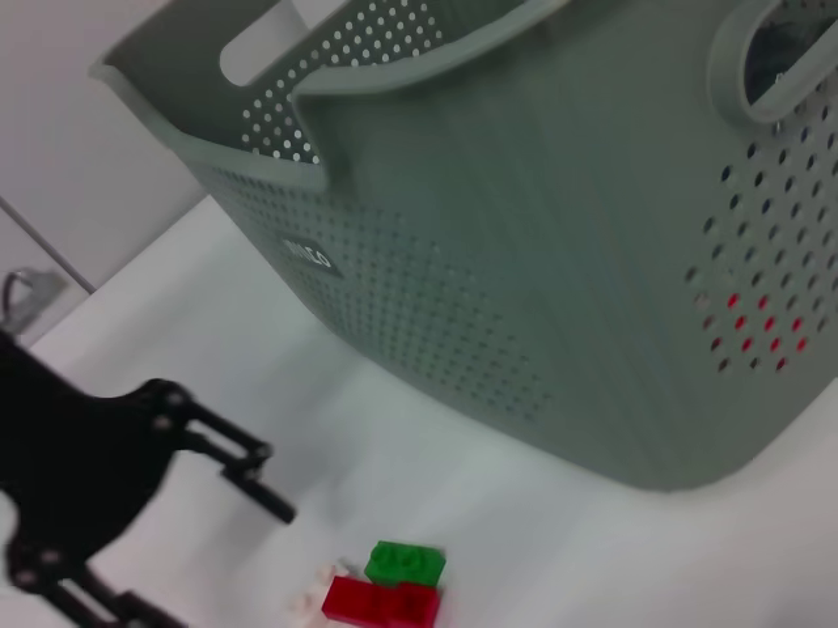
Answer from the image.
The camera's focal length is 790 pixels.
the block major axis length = 0.03 meters
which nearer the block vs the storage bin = the storage bin
